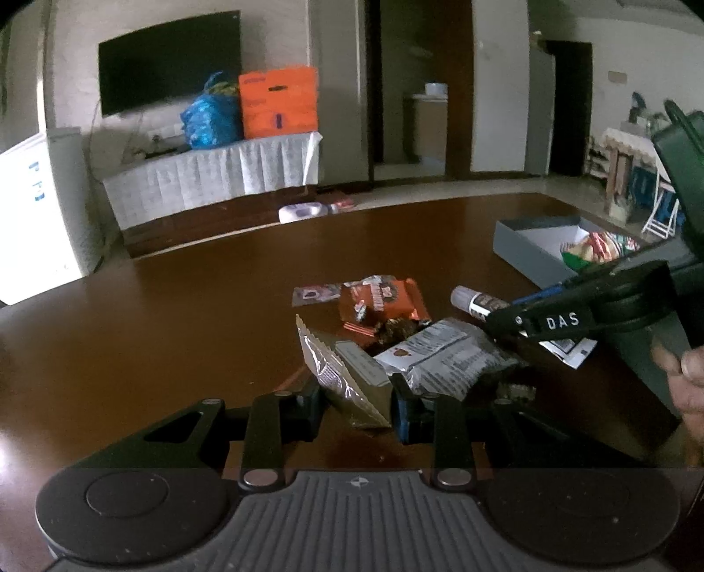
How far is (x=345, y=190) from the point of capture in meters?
2.341

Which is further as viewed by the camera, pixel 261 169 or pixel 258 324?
pixel 261 169

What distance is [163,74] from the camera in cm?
137.5

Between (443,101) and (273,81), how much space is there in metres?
2.145

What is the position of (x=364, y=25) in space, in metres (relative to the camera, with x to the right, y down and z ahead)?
(0.041, -1.911, 1.708)

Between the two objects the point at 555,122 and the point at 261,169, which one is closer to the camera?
the point at 261,169

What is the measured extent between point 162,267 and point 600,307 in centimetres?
45.3

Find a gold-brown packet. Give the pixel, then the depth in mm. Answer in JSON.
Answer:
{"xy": [339, 379], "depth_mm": 133}

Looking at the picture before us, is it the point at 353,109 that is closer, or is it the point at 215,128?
the point at 215,128

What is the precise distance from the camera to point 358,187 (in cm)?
237.4

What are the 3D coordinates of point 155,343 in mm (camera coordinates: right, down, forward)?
(-183, 40, 255)

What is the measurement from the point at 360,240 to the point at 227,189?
4.920 ft

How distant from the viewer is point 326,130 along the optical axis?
80.89 inches

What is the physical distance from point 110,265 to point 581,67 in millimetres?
5790

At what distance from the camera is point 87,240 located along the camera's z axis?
140.2 centimetres

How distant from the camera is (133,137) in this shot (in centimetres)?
154.8

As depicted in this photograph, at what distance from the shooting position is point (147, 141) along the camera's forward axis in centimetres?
160.8

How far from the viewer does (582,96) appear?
10.525 ft
